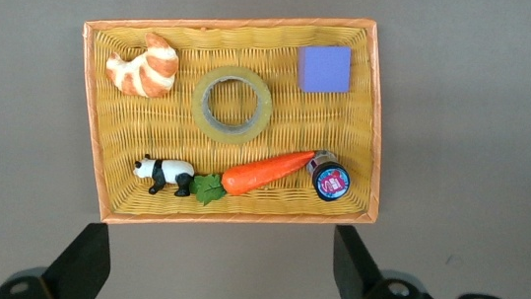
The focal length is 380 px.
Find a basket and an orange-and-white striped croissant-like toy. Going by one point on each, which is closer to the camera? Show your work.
Basket: pixel (131, 127), depth: about 58.2 cm
Orange-and-white striped croissant-like toy: pixel (147, 76), depth: about 52.6 cm
Depths: 52.6 < 58.2
Answer: orange-and-white striped croissant-like toy
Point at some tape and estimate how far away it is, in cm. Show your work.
Position in the image: (226, 133)
Edge pixels: (191, 105), (272, 105)
Size in the image = 272 - 191 = 81 px
Real size: about 11.2 cm
Distance from the camera = focal length * real size / size in the image = 380 * 11.2 / 81 = 52.5 cm
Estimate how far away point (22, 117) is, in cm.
59.0
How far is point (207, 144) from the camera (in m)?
0.59
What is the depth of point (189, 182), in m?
0.57
